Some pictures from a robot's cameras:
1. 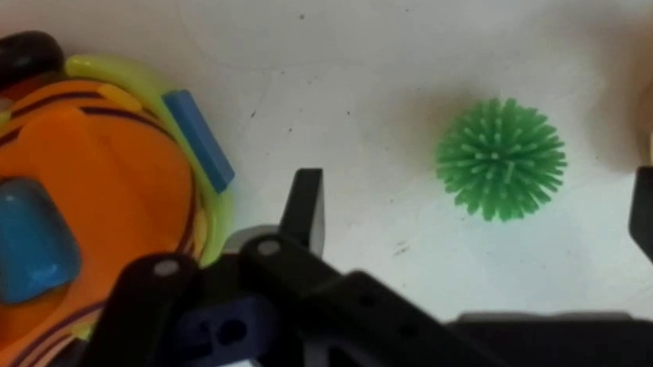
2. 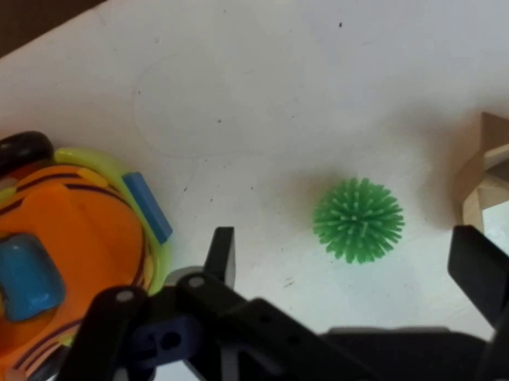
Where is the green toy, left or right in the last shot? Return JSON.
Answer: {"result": "right"}
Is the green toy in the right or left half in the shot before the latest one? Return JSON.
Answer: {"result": "right"}
